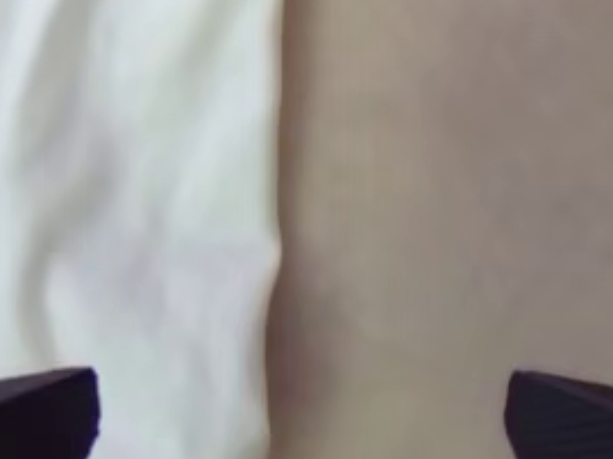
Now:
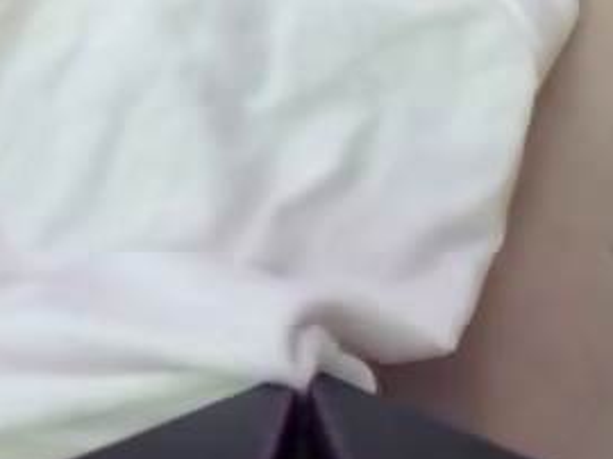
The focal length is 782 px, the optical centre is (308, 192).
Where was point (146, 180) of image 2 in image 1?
out of view
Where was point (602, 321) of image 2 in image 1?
[438, 42]
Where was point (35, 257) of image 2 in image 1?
out of view
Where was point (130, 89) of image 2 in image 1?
out of view
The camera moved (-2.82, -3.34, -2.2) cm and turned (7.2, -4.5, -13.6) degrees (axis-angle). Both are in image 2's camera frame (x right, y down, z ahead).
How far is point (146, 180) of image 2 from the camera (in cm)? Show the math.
Match in image 1: out of view, so can't triangulate
Depth ≈ 19.7 cm
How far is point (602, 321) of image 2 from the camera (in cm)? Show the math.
Match in image 1: (438, 42)
Lens distortion: too large to triangulate
Depth ≈ 17.6 cm
